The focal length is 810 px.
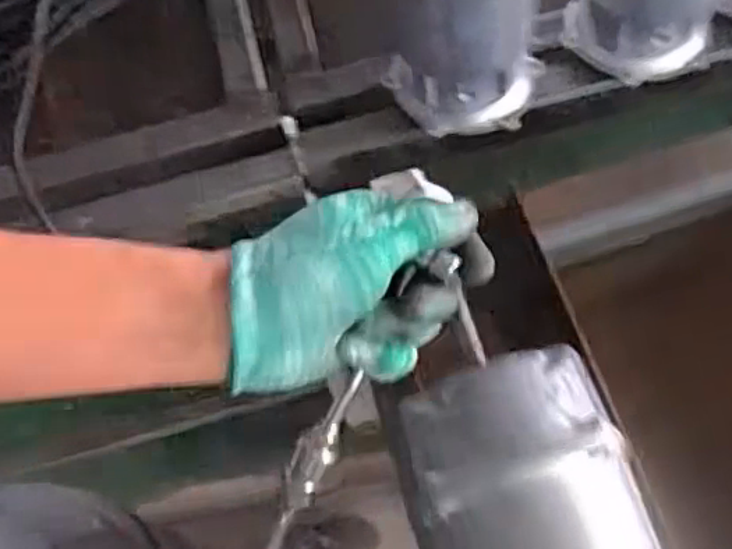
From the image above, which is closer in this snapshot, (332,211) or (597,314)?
(332,211)

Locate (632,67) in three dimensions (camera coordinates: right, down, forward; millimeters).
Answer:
(240, -186, 705)

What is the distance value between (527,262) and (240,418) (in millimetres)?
755

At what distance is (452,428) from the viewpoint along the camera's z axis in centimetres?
48.2

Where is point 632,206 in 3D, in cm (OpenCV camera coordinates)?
(23.1, -5.9, 68.2)

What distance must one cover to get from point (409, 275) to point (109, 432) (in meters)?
1.027

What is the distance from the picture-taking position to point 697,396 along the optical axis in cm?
78.9

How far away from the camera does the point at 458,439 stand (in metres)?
0.476

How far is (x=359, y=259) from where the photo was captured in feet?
1.227

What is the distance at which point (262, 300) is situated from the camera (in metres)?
0.371

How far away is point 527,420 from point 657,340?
36.8cm

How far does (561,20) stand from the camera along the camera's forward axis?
29.44 inches

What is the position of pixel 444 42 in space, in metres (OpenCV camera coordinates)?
(0.062, -0.181, 0.621)

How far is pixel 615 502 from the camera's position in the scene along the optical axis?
447 mm

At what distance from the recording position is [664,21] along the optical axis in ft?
2.151

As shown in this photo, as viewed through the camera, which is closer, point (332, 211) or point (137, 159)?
point (332, 211)

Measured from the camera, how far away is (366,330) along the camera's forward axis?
40.3cm

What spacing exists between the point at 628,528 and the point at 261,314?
9.46 inches

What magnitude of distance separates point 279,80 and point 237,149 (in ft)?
0.282
